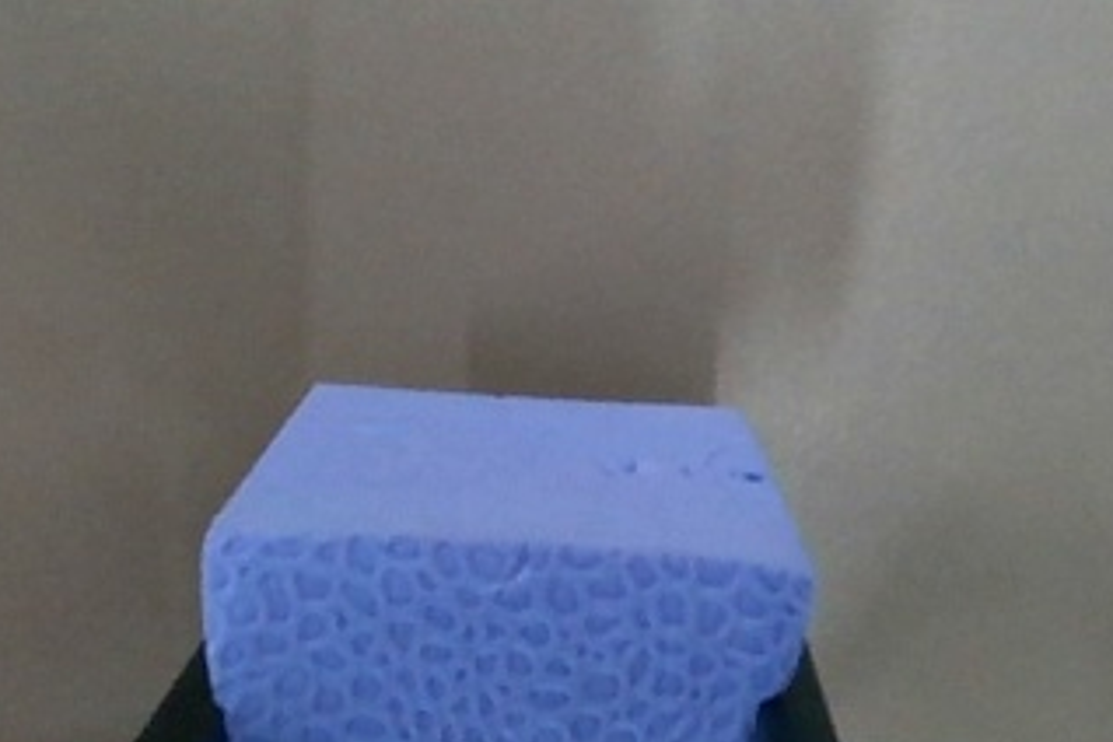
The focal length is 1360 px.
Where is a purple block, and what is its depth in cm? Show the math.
Location: (502, 624)
Edge pixels: (227, 721), (749, 735)
Span in pixels = sqrt((749 - 227)**2 + (735 - 721)**2) = 522 px
Actual span ~ 5.4 cm
Distance from the camera = focal length * actual span / span in pixels = 1360 * 5.4 / 522 = 14.1 cm
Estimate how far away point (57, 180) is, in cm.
19.8
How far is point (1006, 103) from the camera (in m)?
0.195
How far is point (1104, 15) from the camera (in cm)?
19.3
